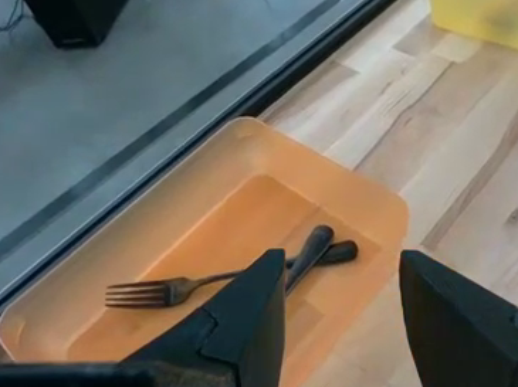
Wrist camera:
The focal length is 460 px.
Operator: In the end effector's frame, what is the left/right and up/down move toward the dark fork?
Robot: Left: 12.7 cm / down: 15.9 cm
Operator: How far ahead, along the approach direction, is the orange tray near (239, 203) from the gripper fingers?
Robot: Roughly 31.2 cm
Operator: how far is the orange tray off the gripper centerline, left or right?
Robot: Left: 7.1 cm
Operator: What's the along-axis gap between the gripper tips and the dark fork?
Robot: Roughly 23.6 cm
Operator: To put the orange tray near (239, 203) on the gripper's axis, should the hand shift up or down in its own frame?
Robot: Down
